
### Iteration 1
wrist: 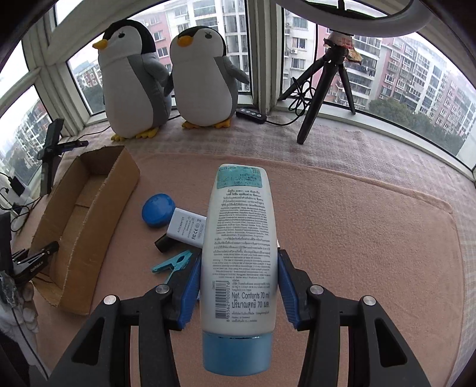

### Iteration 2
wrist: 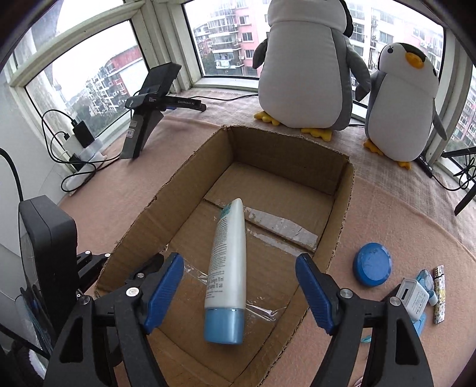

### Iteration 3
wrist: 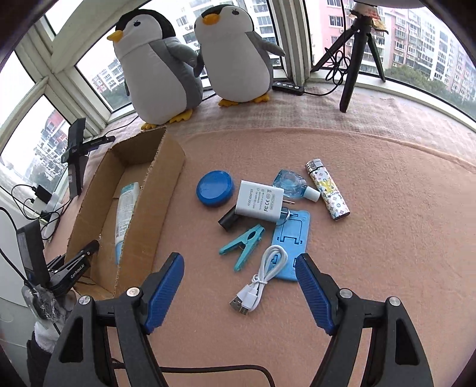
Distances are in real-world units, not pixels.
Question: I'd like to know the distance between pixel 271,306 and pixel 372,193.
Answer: ~17.8 cm

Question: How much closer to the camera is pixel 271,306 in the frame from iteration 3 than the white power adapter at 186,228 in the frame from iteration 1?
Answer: 2.9 cm

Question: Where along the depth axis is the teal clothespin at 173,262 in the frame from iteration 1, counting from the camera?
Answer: ~19.5 cm

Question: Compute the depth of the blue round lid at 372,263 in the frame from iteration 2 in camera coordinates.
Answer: ~15.1 cm

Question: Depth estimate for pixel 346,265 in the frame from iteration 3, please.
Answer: ~16.2 cm

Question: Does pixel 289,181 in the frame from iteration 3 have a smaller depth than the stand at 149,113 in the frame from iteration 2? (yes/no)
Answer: Yes

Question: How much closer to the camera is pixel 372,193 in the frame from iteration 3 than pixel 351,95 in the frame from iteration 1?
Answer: 9.5 cm

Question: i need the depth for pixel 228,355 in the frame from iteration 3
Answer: ~14.9 cm

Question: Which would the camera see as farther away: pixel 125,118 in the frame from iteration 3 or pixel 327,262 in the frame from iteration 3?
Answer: Pixel 125,118 in the frame from iteration 3

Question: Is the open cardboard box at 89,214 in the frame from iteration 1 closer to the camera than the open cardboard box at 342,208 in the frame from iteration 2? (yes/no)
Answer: No

